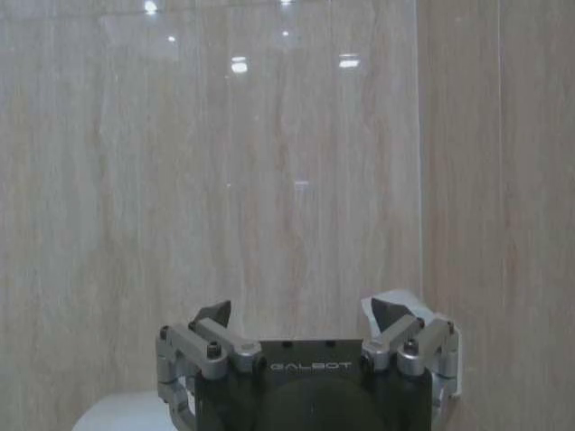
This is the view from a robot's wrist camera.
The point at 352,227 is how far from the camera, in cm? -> 64.3 cm
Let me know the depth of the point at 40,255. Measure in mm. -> 652 mm
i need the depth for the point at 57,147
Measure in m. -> 0.658 m
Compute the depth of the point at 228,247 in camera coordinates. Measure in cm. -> 64.9 cm
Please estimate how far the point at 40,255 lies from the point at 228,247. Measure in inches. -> 16.5 in
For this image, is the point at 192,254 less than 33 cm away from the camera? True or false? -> False
